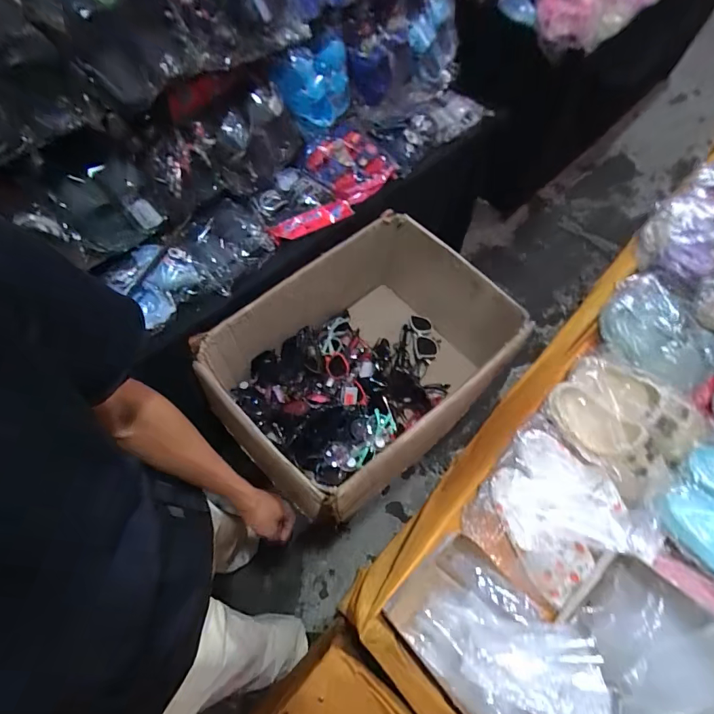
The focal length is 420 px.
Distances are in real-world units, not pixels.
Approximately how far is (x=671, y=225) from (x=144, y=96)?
3.284 ft

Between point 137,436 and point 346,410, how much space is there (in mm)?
430

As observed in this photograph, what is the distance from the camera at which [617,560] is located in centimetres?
59.2

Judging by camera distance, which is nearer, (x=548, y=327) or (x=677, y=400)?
(x=677, y=400)

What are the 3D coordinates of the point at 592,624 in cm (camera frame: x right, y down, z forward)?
(29.9, 34.1, 53.2)

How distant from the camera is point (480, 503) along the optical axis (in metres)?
0.656

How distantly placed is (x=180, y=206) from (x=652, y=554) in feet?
3.411

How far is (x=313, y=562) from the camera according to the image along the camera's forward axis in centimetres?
128.7

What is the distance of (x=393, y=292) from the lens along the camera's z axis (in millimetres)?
1084

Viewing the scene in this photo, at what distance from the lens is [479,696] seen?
1.671 feet

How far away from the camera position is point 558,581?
0.621 meters

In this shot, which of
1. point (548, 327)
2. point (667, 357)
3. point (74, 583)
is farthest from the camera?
point (548, 327)

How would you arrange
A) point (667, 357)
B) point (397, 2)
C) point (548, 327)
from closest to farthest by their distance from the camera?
point (667, 357), point (397, 2), point (548, 327)

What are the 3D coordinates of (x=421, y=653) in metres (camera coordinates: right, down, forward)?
(0.086, 0.394, 0.555)

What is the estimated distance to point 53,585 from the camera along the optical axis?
286 mm

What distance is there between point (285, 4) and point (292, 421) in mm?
712

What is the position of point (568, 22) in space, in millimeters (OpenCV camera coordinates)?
(634, -1004, 1252)

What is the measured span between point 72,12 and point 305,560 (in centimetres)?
132.5

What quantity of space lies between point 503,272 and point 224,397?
4.694 feet

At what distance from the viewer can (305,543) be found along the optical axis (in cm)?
132.3

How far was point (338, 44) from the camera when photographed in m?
0.848

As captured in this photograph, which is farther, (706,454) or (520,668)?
(706,454)

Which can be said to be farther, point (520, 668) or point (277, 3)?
point (277, 3)
